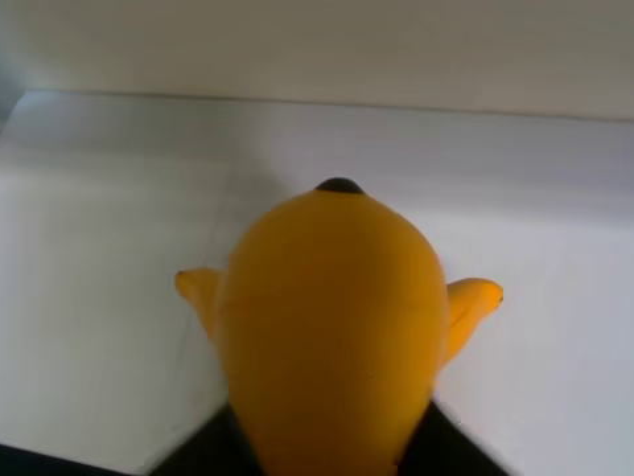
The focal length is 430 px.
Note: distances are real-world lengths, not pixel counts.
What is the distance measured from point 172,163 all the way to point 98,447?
0.462ft

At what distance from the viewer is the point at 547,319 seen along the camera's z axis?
180 mm

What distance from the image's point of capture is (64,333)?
0.642 feet

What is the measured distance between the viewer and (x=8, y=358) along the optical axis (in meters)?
0.193

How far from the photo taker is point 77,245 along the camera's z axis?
0.215 meters

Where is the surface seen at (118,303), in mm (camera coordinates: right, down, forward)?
(-94, 31, 200)

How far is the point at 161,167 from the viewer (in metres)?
0.231

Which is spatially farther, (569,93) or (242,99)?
(242,99)

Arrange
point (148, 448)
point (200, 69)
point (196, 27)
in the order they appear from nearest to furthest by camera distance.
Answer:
point (148, 448)
point (196, 27)
point (200, 69)

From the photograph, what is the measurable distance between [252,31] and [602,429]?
0.724ft

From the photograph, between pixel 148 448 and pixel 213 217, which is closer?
pixel 148 448

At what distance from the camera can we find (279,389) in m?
0.074

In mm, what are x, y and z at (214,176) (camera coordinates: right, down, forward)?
(-54, -33, 226)

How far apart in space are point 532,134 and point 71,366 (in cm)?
24.7

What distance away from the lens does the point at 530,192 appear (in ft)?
0.670

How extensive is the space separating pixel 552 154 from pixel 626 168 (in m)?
0.033

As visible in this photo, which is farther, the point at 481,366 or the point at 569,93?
the point at 569,93

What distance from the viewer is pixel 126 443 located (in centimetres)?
17.4

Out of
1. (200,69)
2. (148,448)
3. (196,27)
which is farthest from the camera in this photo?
(200,69)

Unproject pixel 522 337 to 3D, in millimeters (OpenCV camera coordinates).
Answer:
(84, 41, 178)

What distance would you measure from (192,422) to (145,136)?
156 mm

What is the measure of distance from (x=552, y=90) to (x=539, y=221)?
0.212 ft

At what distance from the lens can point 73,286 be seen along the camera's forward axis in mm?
206
